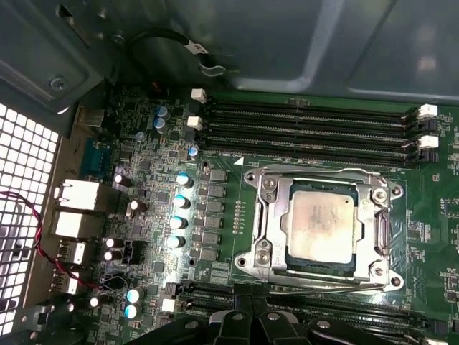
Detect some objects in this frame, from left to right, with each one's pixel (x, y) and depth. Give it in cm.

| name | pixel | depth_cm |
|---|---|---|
| cylindrical capacitor | [102, 298] | 17.9 |
| cylindrical capacitor | [110, 242] | 18.0 |
| cylindrical capacitor | [115, 254] | 18.0 |
| cylindrical capacitor | [121, 180] | 18.8 |
| cylindrical capacitor | [131, 311] | 17.4 |
| cylindrical capacitor | [135, 295] | 17.5 |
| cylindrical capacitor | [139, 205] | 18.6 |
| green computer motherboard | [150, 147] | 20.3 |
| cylindrical capacitor | [159, 123] | 19.8 |
| cylindrical capacitor | [162, 111] | 20.0 |
| cylindrical capacitor | [173, 241] | 18.1 |
| cylindrical capacitor | [176, 223] | 18.3 |
| cylindrical capacitor | [180, 201] | 18.5 |
| cylindrical capacitor | [183, 180] | 18.8 |
| cylindrical capacitor | [193, 153] | 19.1 |
| black cable | [206, 60] | 18.2 |
| black RAM slot | [318, 139] | 19.2 |
| black RAM slot | [336, 155] | 18.8 |
| black RAM slot | [352, 127] | 19.1 |
| black RAM slot | [409, 116] | 18.3 |

